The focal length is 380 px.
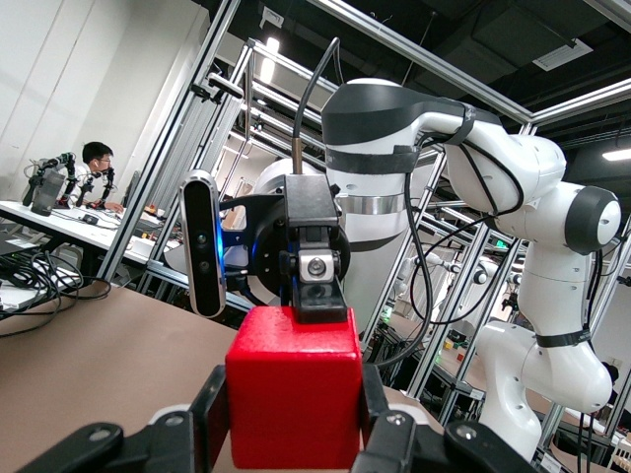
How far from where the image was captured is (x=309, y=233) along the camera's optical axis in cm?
18.4

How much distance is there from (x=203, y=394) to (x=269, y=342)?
0.095 ft

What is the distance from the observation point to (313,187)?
215 mm

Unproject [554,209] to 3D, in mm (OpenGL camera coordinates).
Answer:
(348, 46, -559)

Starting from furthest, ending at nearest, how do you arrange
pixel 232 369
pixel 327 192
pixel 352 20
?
1. pixel 352 20
2. pixel 327 192
3. pixel 232 369

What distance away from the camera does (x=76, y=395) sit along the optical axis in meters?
0.641

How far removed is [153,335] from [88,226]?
44.82 inches

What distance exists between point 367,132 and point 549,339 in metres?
0.533

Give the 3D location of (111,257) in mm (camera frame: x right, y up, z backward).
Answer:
(-614, -50, -1128)

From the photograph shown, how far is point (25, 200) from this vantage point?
1.681 m

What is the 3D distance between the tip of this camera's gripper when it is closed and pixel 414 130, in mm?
334

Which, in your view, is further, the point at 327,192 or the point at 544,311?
the point at 544,311

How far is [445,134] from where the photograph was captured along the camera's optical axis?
0.464m

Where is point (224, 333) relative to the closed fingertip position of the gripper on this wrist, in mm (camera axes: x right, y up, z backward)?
(-300, -244, -1092)

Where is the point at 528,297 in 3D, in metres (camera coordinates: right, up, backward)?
(0.378, -0.101, -0.682)

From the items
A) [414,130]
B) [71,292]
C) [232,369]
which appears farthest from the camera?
[71,292]

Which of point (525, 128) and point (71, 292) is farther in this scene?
point (525, 128)

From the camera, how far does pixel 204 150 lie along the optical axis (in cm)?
167.1

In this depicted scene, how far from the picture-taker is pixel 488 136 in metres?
0.488

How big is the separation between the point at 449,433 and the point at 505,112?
57.77 inches

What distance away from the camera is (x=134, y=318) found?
3.448 ft

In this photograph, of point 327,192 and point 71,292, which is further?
point 71,292

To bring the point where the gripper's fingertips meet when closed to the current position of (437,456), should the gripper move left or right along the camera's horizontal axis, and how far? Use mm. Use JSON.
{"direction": "right", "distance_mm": 43}

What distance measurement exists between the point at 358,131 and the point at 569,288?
0.478 metres

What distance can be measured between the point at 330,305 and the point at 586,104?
1.399m

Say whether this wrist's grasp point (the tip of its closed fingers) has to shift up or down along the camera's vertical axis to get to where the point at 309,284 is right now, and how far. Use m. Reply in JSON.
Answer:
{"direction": "up", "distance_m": 0.042}

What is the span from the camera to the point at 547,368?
2.307 feet
